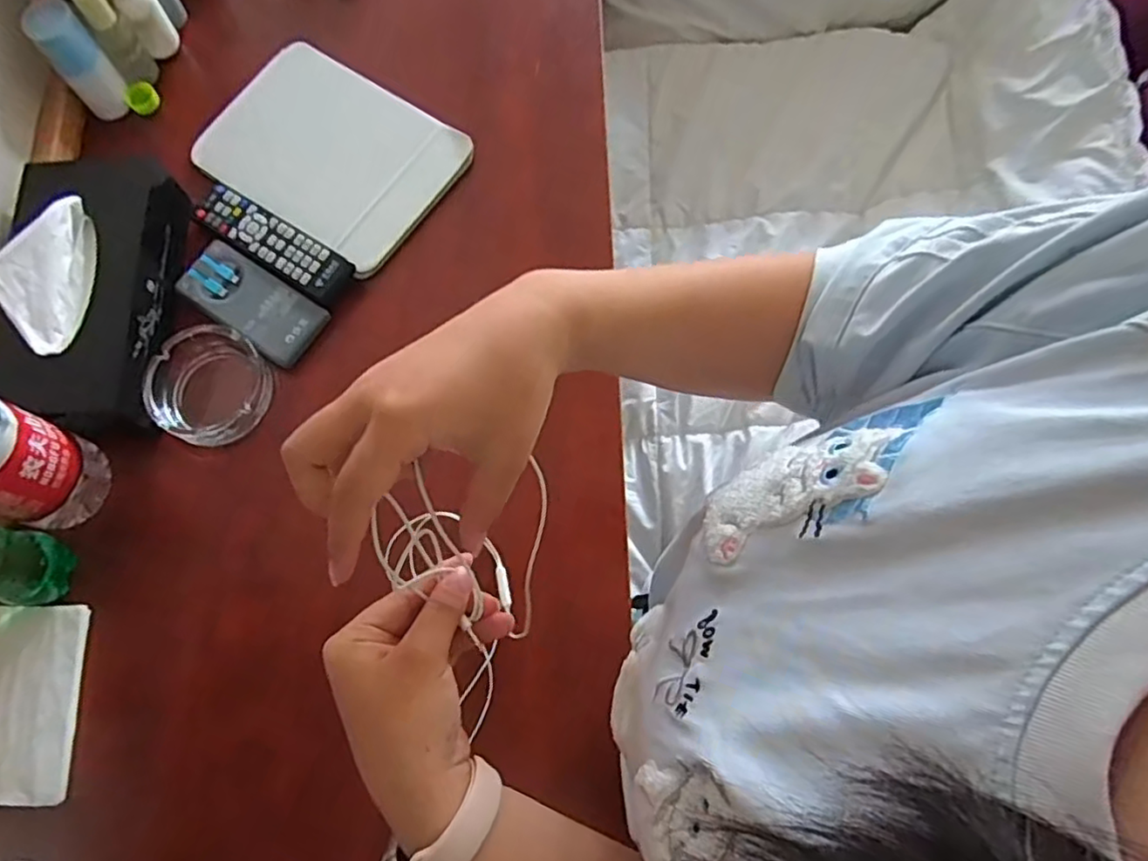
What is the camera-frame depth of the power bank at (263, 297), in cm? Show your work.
Opposite edges: (193, 261), (311, 347)
Actual size parallel to the image plane ≈ 13.6 cm
Size in the image = √((311 − 193)² + (347 − 261)²) = 146 px
Focal length ≈ 640 px
Distance from the camera = focal length × actual size / size in the image = 640 × 13.6 / 146 = 59.6 cm
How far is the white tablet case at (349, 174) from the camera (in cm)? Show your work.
Opposite edges: (240, 91), (426, 216)
Actual size parallel to the image plane ≈ 22.4 cm
Size in the image = √((426 − 240)² + (216 − 91)²) = 224 px
Distance from the camera = focal length × actual size / size in the image = 640 × 22.4 / 224 = 64.0 cm
